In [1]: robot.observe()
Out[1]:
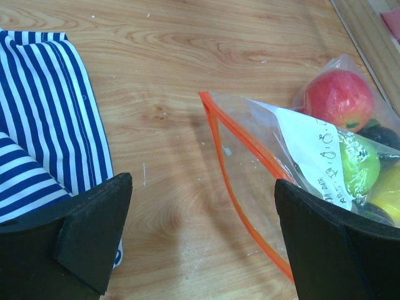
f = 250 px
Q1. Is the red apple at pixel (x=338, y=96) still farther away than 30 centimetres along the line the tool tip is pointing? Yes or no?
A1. No.

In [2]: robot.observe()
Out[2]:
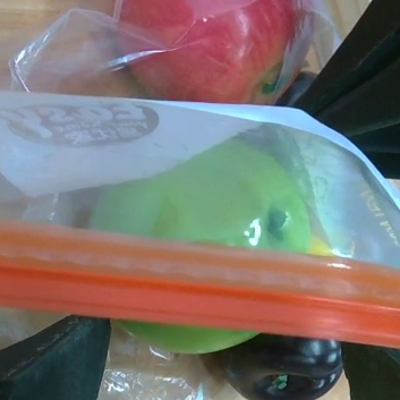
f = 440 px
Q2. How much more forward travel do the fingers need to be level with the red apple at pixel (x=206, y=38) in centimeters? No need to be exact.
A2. 9

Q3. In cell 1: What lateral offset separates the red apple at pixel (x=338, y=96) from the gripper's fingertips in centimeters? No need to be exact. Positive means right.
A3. 15

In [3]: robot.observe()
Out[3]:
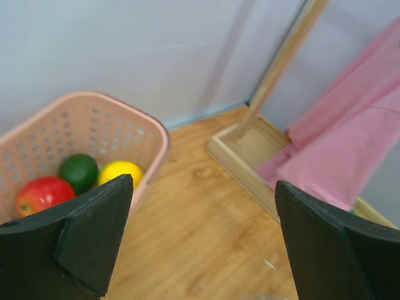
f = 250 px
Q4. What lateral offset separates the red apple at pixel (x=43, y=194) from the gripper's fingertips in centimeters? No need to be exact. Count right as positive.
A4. -25

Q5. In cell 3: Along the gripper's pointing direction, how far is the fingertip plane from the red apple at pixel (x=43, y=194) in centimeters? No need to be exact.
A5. 10

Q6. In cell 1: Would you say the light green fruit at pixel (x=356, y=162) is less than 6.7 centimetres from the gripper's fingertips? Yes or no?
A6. No.

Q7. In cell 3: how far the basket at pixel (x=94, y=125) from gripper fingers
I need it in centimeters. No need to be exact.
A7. 38

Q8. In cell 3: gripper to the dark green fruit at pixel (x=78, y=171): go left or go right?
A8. left

